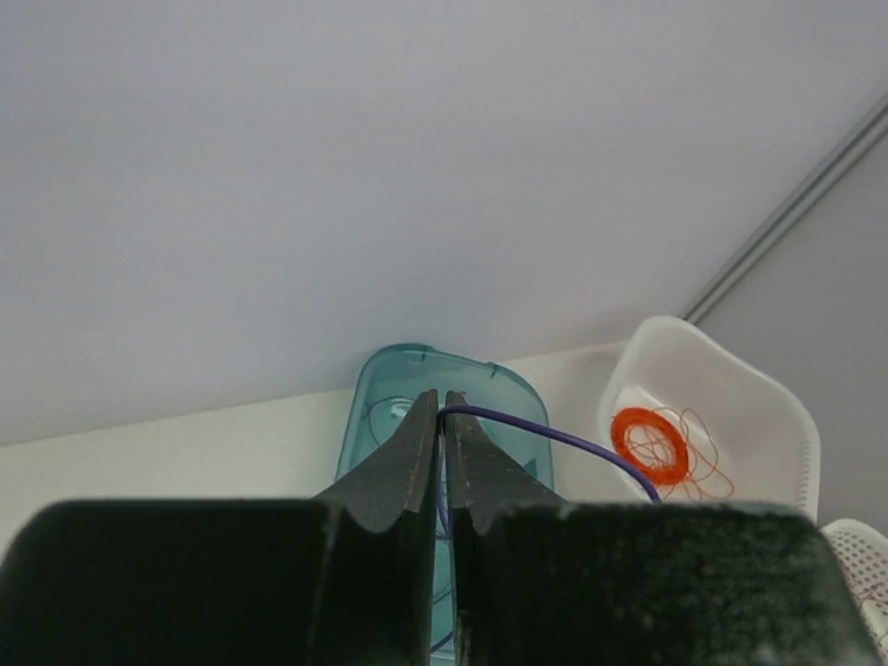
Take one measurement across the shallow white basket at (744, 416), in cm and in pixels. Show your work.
Real size ≈ 30.3 cm
Edges: (616, 368), (819, 475)
Apparent size = √((819 − 616)² + (475 − 368)²) = 229 px
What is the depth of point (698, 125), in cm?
59.7
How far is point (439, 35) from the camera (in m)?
0.400
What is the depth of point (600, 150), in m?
0.568
